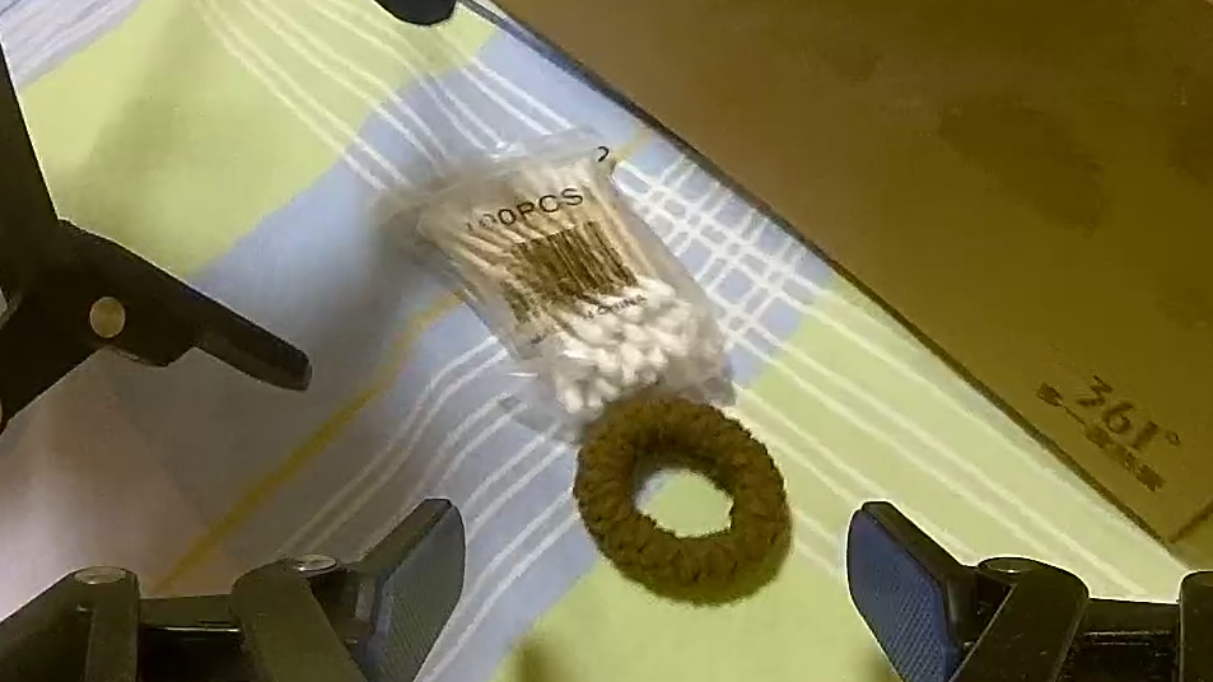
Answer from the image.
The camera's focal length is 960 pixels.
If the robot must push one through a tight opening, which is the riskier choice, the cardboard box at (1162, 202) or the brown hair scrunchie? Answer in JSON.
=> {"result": "the cardboard box"}
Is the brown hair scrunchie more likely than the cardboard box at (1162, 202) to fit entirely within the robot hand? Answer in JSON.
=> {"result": "yes"}
